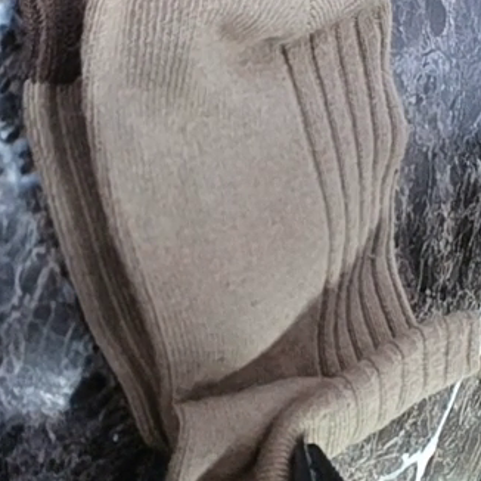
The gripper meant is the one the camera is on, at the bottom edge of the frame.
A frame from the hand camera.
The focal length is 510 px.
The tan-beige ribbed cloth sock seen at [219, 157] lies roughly 6.2 centimeters from the fingertips.
